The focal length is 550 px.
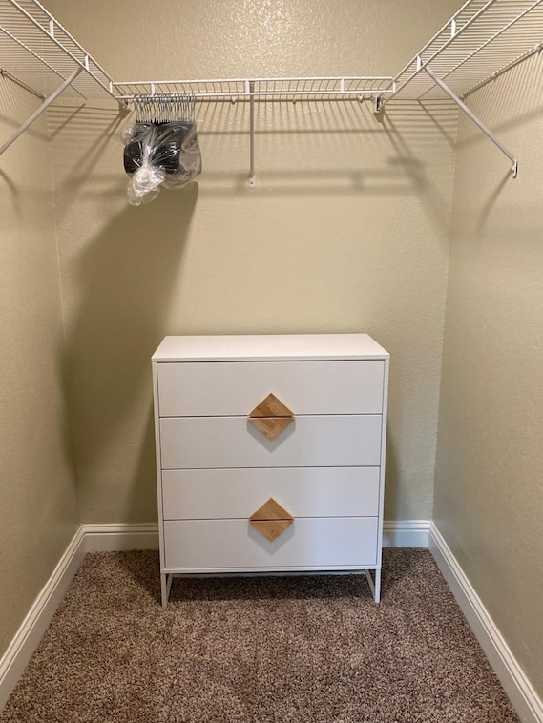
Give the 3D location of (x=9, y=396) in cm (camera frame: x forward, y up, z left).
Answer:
(153, -10, 74)

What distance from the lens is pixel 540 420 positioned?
1.34 metres

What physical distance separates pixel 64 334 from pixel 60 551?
78 centimetres

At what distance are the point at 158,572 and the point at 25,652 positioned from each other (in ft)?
1.81

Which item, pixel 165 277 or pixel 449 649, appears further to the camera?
pixel 165 277

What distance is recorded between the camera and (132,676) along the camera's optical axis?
1.52 metres

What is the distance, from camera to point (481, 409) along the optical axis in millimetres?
1701

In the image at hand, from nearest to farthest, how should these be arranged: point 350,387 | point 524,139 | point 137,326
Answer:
point 524,139, point 350,387, point 137,326

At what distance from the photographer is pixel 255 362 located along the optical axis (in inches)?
65.6

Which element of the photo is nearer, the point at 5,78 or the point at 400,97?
the point at 5,78

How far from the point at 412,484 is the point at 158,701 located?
1.20 meters

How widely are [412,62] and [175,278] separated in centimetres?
100

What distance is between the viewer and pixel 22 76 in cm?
159

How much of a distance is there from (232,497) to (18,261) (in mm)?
971

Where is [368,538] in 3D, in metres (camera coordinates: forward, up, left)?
(1.80, -0.59, -0.32)

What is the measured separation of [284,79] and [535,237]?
83cm

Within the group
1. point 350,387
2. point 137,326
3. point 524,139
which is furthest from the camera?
point 137,326

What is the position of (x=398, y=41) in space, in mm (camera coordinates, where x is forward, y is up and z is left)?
(1849, 1062, -421)

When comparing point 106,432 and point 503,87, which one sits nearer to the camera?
point 503,87

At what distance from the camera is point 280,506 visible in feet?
5.76

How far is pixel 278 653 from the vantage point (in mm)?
1615

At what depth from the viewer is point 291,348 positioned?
5.79ft

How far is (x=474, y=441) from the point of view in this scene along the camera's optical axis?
1.76 meters
